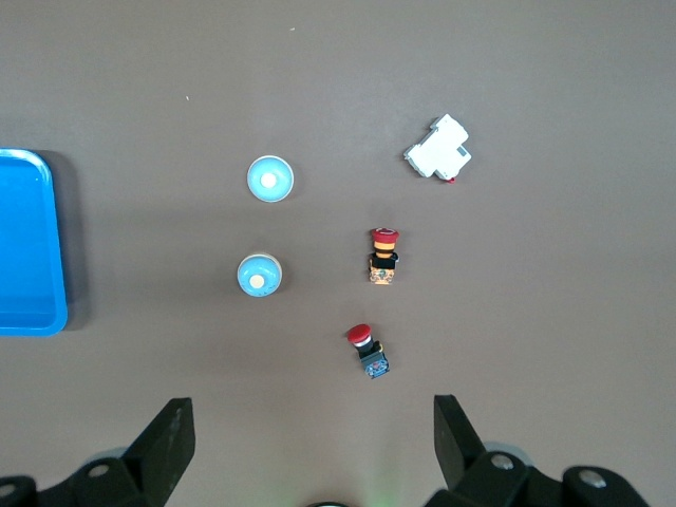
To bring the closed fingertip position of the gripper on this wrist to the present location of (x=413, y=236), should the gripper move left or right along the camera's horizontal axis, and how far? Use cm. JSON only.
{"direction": "right", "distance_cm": 11.8}

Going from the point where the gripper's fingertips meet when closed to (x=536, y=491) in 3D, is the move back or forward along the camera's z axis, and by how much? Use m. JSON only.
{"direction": "back", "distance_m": 0.065}

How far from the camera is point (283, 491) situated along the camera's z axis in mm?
697

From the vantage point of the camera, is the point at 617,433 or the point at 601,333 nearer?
the point at 601,333

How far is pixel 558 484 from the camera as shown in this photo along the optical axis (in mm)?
102

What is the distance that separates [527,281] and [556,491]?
1.885ft

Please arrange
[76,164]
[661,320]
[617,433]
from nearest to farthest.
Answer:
[76,164] → [661,320] → [617,433]

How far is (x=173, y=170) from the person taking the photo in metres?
0.569

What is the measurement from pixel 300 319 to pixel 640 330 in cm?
54.3

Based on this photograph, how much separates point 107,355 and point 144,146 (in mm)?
326

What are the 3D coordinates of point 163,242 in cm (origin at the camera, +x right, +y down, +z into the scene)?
(-25.7, -1.9, 59.1)

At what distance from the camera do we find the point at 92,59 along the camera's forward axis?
1.749 ft

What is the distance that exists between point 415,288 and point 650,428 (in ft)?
1.594

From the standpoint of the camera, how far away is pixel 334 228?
1.954 ft

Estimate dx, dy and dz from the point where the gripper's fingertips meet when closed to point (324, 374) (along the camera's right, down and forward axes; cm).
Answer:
(-1.4, 13.0, 48.5)

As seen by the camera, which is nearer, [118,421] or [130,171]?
[130,171]

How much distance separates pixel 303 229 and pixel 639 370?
594 mm

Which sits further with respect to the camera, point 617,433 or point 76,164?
point 617,433

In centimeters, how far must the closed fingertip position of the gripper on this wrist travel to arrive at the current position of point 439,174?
45.1

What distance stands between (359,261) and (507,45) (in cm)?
35.7

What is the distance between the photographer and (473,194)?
591 mm

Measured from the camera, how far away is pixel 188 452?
0.473 ft

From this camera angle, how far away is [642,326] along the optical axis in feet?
2.125

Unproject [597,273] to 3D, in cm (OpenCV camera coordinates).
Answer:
(39.5, 2.7, 62.4)

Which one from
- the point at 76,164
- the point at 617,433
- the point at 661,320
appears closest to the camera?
the point at 76,164

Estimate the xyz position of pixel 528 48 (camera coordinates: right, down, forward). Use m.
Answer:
(0.254, -0.280, 0.547)

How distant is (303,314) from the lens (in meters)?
0.624
